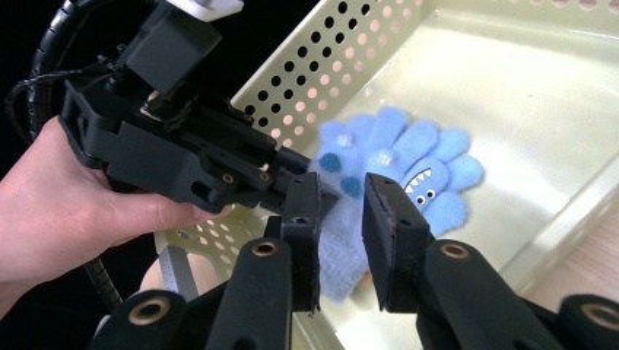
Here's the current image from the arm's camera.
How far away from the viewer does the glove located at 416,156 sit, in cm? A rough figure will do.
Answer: 20 centimetres.
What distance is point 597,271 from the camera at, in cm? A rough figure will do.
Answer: 14 centimetres.
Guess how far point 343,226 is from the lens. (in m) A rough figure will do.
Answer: 0.20 metres.
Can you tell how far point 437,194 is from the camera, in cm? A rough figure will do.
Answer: 19 centimetres.
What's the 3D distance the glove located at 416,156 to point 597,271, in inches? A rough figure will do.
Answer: 4 inches.
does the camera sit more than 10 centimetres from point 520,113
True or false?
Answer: True.
